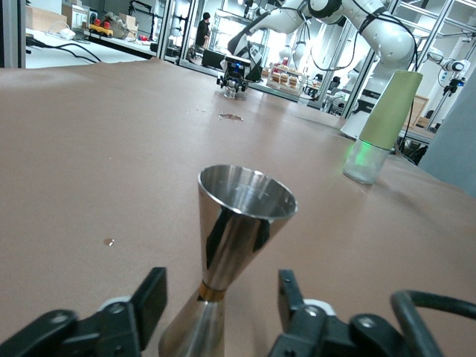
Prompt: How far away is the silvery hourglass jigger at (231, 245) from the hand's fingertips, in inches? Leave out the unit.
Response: 1.9

